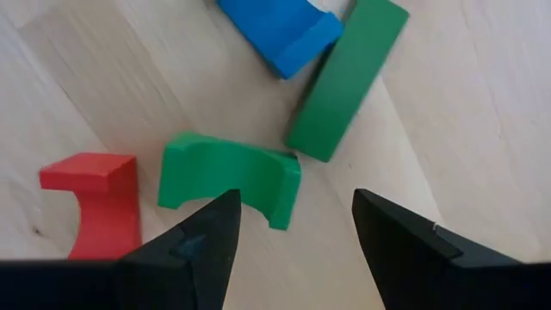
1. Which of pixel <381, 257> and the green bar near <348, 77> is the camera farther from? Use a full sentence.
Between the green bar near <348, 77> and pixel <381, 257>, the one that lies farther from the camera is the green bar near <348, 77>.
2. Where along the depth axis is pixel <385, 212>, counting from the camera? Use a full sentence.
Along the camera's viewing axis, pixel <385, 212> is 3.1 inches out.
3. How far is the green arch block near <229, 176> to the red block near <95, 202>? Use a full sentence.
The actual distance between the green arch block near <229, 176> and the red block near <95, 202> is close to 2.5 inches.
